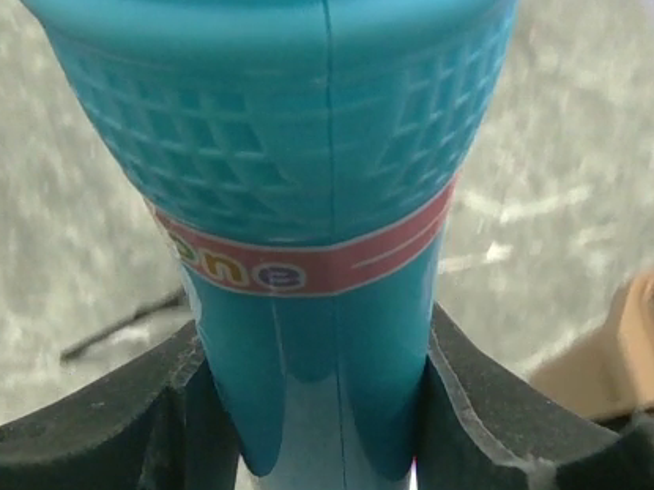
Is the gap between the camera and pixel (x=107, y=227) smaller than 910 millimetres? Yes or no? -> Yes.
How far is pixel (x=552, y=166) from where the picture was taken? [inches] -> Roughly 24.2 inches.
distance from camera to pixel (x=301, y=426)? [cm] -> 10.7 centimetres from the camera.
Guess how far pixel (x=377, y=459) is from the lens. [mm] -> 119 millimetres or so.
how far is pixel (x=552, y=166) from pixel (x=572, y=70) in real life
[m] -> Roughly 0.123 metres in a straight line.
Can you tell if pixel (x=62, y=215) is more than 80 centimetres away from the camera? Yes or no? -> No.
